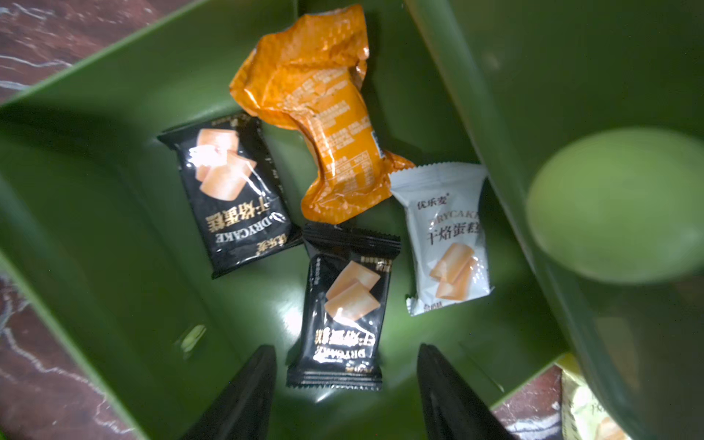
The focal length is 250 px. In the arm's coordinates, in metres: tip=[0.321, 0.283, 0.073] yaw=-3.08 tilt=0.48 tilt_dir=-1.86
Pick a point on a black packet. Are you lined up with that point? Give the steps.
Black packet: at (338, 359)
Spot straight below the gripper: (335, 317)
Offset right in the image ≈ 0.003 m
Offset up in the image ≈ -0.023 m
Image right, in the arm's axes = (cos(yaw), sin(yaw)) = (cos(-3.08), sin(-3.08)) = (-0.998, -0.062)
Image up, in the arm's axes = (-sin(yaw), cos(yaw)) = (0.062, -0.998)
Move = offset right × image right + offset up × image up = 0.003 × (-0.998, -0.062) + (-0.023) × (0.062, -0.998) = (-0.004, 0.023) m
New position = tip + move = (0.321, 0.283) + (-0.004, 0.023) = (0.317, 0.306) m
Distance to move = √((-0.004)² + 0.023²) = 0.023 m
Lined up (within 0.02 m)? 0.023 ≥ 0.02, so no
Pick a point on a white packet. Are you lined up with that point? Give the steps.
White packet: at (438, 190)
Spot straight below the gripper: (335, 317)
Offset right in the image ≈ 0.050 m
Offset up in the image ≈ 0.063 m
Image right, in the arm's axes = (cos(yaw), sin(yaw)) = (cos(-3.08), sin(-3.08)) = (-0.998, -0.062)
Image up, in the arm's axes = (-sin(yaw), cos(yaw)) = (0.062, -0.998)
Move = offset right × image right + offset up × image up = 0.050 × (-0.998, -0.062) + 0.063 × (0.062, -0.998) = (-0.046, -0.066) m
New position = tip + move = (0.321, 0.283) + (-0.046, -0.066) = (0.275, 0.217) m
Distance to move = √((-0.046)² + (-0.066)²) = 0.080 m
Lined up (within 0.02 m)? 0.080 ≥ 0.02, so no
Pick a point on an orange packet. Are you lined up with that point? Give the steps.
Orange packet: at (297, 83)
Spot straight below the gripper: (335, 317)
Offset right in the image ≈ -0.020 m
Offset up in the image ≈ 0.107 m
Image right, in the arm's axes = (cos(yaw), sin(yaw)) = (cos(-3.08), sin(-3.08)) = (-0.998, -0.062)
Image up, in the arm's axes = (-sin(yaw), cos(yaw)) = (0.062, -0.998)
Move = offset right × image right + offset up × image up = -0.020 × (-0.998, -0.062) + 0.107 × (0.062, -0.998) = (0.027, -0.106) m
New position = tip + move = (0.321, 0.283) + (0.027, -0.106) = (0.348, 0.177) m
Distance to move = √(0.027² + (-0.106)²) = 0.109 m
Lined up (within 0.02 m)? 0.109 ≥ 0.02, so no
